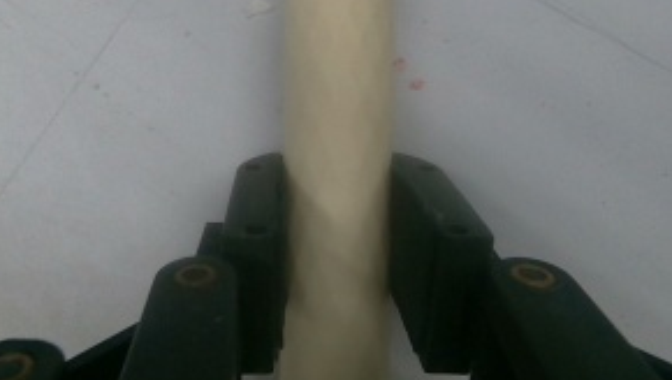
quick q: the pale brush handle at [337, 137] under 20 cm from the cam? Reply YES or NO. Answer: YES
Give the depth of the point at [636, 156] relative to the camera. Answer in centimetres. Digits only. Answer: 12
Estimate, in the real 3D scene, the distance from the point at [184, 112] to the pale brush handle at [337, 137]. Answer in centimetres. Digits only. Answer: 4
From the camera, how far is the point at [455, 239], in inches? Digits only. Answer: 3
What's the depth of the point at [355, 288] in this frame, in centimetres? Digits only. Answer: 8
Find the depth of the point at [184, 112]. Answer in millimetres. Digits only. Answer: 112
